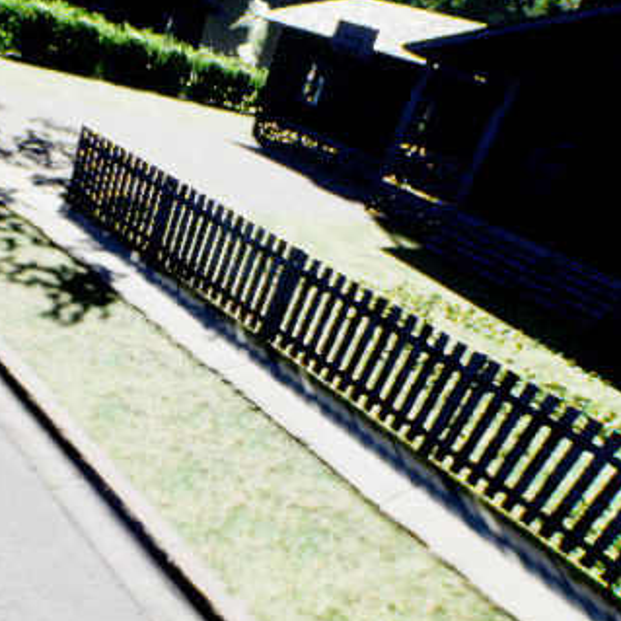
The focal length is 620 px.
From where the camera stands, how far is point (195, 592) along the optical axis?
3.84m

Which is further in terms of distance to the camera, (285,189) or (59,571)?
(285,189)

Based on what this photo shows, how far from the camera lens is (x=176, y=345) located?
684 centimetres

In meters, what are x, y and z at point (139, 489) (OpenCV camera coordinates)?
(-1.29, 1.35, 4.43)

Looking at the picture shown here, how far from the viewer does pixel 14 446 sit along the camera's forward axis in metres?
4.45

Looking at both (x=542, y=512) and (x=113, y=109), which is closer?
(x=542, y=512)

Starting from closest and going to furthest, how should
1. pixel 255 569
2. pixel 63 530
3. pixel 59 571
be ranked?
pixel 59 571 → pixel 63 530 → pixel 255 569

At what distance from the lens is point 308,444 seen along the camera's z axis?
237 inches

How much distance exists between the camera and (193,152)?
19353 mm

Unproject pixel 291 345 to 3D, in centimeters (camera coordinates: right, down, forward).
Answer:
(-30, 49, 835)

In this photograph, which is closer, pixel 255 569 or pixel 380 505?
pixel 255 569

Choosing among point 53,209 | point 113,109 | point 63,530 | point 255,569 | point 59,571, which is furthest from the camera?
point 113,109

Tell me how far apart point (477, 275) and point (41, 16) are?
21325mm

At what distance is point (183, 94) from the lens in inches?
1334

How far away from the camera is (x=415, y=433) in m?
6.91

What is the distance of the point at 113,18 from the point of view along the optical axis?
34561 mm

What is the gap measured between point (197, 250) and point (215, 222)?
495 mm

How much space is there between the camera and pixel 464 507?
610cm

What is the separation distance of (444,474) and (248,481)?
235 cm

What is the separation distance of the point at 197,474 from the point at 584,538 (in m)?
3.62

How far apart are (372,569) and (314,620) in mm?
838

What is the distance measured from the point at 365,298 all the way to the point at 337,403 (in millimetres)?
1207

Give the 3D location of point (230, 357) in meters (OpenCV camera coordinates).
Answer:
(-0.94, 0.55, 7.11)
